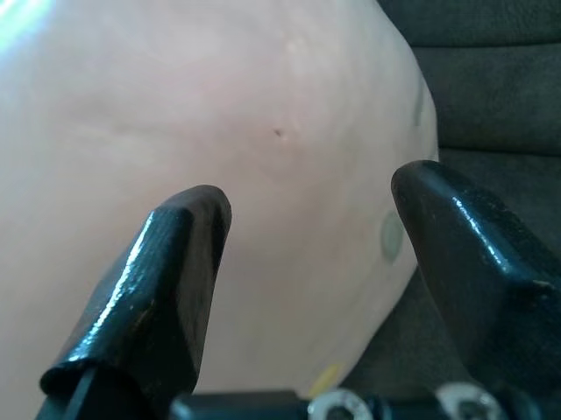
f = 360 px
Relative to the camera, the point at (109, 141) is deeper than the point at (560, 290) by 0.066m.
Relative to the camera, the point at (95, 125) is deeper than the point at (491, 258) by 0.059m.
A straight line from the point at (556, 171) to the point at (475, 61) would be 0.148m long.
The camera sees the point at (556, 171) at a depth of 0.371m.
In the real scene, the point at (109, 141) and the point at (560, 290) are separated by 0.126m, point to point.
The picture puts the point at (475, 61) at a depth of 0.343m.
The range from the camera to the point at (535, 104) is 0.343m.
